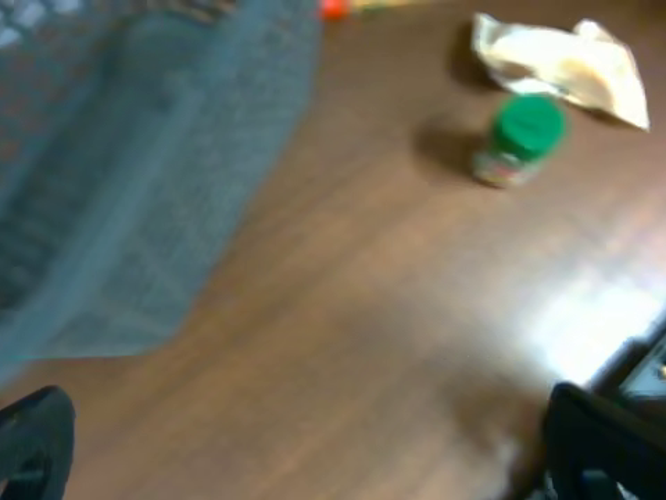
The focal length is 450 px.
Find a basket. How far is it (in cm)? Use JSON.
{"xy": [89, 118], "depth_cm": 47.8}
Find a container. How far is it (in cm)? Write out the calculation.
Pixel: (526, 132)
Endpoints: (492, 123), (543, 160)
Apparent size = √((543 - 492)² + (160 - 123)²) = 63 px
True size ≈ 6.0 cm
Distance from the camera = focal length · true size / apparent size = 450 · 6.0 / 63 = 42.9 cm
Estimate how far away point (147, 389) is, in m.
0.42
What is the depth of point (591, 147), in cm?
52.5
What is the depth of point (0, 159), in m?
0.43
